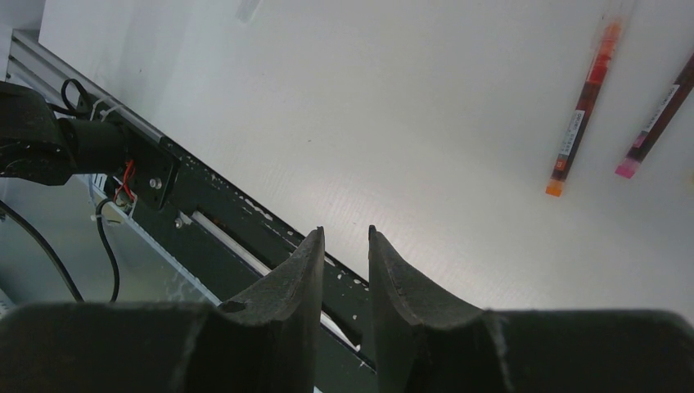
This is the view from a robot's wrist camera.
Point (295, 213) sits 34.0 centimeters from the camera.
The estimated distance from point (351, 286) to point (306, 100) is 17.4 centimeters.
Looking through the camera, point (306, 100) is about 32.6 centimeters away.
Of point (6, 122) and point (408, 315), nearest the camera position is point (408, 315).
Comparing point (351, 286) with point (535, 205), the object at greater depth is point (351, 286).
